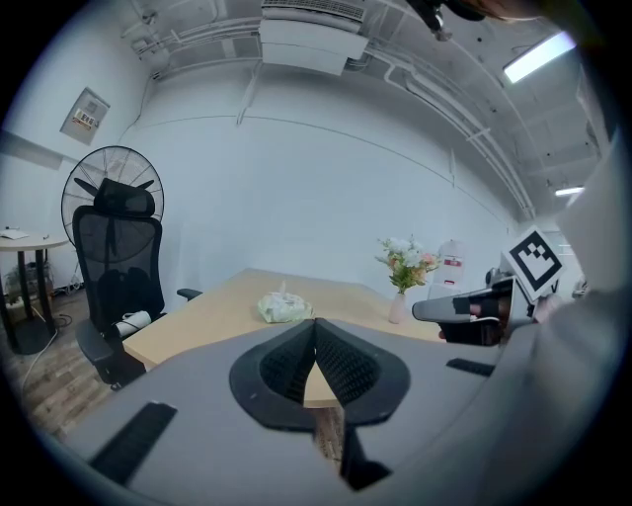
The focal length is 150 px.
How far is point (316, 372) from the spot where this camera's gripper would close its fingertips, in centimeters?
23.6

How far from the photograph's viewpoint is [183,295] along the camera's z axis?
642 mm

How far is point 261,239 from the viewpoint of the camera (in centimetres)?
112.2

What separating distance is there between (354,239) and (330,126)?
1111 millimetres

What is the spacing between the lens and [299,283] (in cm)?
95.4

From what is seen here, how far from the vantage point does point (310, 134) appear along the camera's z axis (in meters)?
1.15

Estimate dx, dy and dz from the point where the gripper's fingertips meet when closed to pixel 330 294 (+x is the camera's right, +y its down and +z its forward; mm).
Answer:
(80, 197, 721)

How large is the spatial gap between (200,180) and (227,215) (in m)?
0.43

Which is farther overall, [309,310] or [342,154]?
[342,154]

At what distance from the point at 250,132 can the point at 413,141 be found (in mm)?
1759

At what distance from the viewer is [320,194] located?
1177 mm

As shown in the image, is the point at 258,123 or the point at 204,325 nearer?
the point at 204,325

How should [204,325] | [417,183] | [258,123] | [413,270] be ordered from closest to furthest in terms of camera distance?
[204,325] → [413,270] → [258,123] → [417,183]

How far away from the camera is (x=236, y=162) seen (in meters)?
1.06

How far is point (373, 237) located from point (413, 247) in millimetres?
815

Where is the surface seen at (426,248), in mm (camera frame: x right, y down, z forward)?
(1178, -20, 1368)

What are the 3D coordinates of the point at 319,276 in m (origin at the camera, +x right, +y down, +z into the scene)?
(0.036, 0.210, 1.197)

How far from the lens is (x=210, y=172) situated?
1.03 meters

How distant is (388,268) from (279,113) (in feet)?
5.89

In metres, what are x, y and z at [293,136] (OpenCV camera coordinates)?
(-0.188, -1.007, 1.126)

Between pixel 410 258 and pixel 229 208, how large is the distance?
1.24 m

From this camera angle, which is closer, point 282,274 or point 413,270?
point 413,270

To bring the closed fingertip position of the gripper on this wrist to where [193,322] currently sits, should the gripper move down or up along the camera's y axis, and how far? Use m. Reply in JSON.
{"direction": "down", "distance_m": 0.130}

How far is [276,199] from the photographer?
1.13 metres

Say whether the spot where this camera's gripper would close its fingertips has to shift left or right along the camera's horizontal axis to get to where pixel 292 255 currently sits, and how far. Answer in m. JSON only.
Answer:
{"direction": "left", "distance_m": 0.183}

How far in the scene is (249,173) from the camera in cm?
108.6

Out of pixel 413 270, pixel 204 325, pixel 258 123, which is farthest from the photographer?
pixel 258 123
